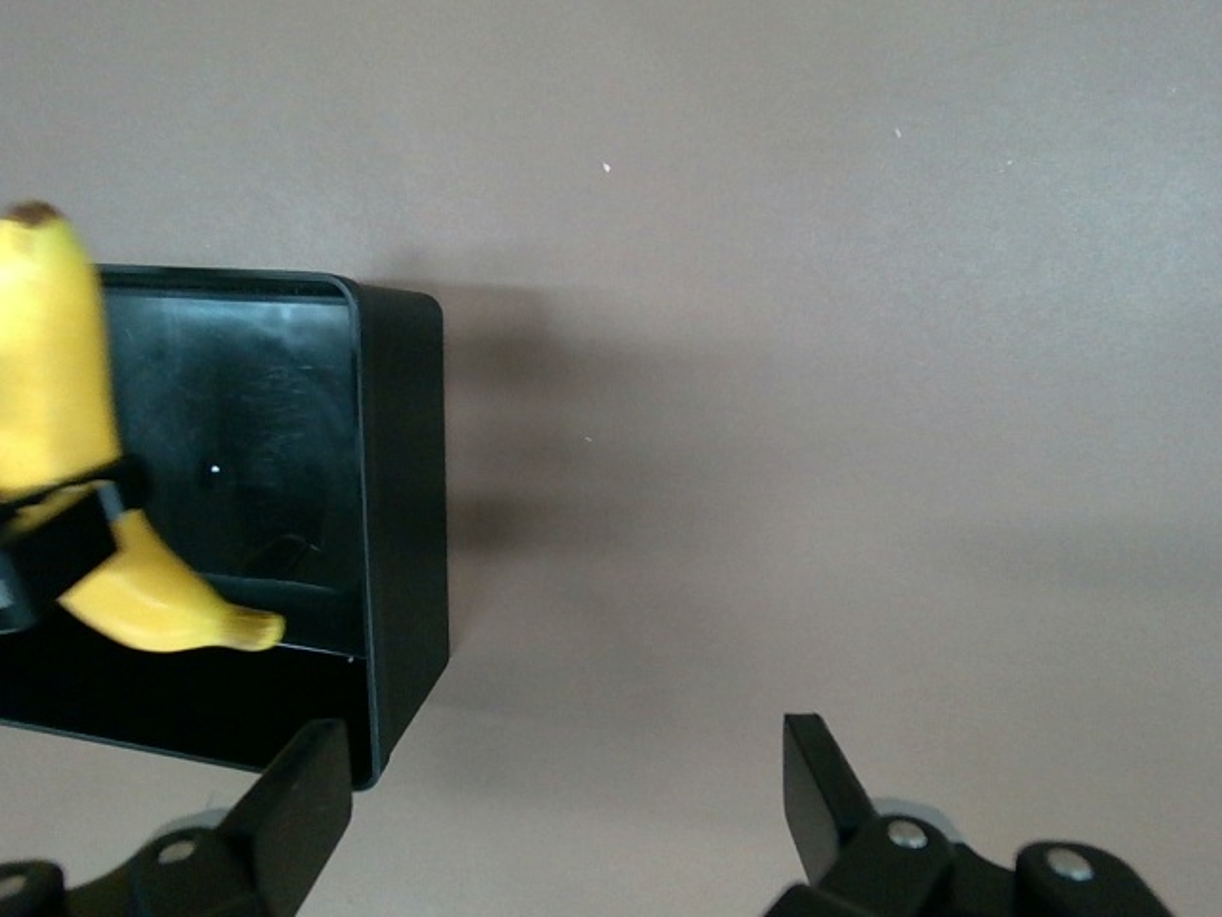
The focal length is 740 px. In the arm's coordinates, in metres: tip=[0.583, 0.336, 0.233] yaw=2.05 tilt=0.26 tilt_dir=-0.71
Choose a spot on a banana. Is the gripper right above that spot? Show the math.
Banana: at (50, 383)
Spot straight below the gripper: (698, 483)
Error right in the image ≈ -0.197 m
Error up in the image ≈ 0.068 m
Image right, in the arm's axes = (cos(yaw), sin(yaw)) = (cos(2.05), sin(2.05)) = (-0.461, 0.887)
Image up, in the arm's axes = (-sin(yaw), cos(yaw)) = (-0.887, -0.461)
Move = error right × image right + error up × image up = -0.197 × (-0.461, 0.887) + 0.068 × (-0.887, -0.461) = (0.031, -0.206) m
Target = tip + move = (0.583, 0.336) + (0.031, -0.206) = (0.614, 0.130) m
Length of the move = √(0.031² + (-0.206)²) = 0.208 m
Lined up (within 0.02 m)? 0.208 ≥ 0.02, so no
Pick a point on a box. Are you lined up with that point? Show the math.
Box: at (400, 497)
Spot straight below the gripper: (698, 483)
Error right in the image ≈ -0.131 m
Error up in the image ≈ 0.005 m
Image right, in the arm's axes = (cos(yaw), sin(yaw)) = (cos(2.05), sin(2.05)) = (-0.461, 0.887)
Image up, in the arm's axes = (-sin(yaw), cos(yaw)) = (-0.887, -0.461)
Move = error right × image right + error up × image up = -0.131 × (-0.461, 0.887) + 0.005 × (-0.887, -0.461) = (0.056, -0.119) m
Target = tip + move = (0.583, 0.336) + (0.056, -0.119) = (0.639, 0.217) m
Length of the move = √(0.056² + (-0.119)²) = 0.132 m
Lined up (within 0.02 m)? 0.132 ≥ 0.02, so no
